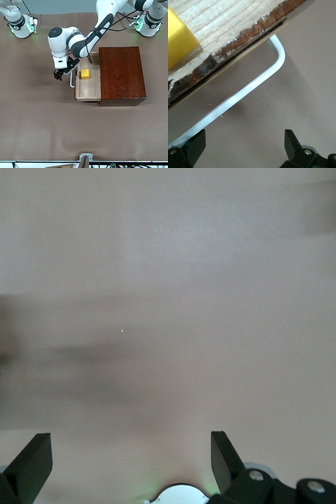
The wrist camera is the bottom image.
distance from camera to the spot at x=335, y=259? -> Roughly 614 mm.
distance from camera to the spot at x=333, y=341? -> Roughly 667 mm.
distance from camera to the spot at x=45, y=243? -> Roughly 573 mm.
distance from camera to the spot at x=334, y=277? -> Roughly 625 mm.
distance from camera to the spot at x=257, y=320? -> Roughly 644 mm.
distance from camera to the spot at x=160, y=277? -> Roughly 605 mm.
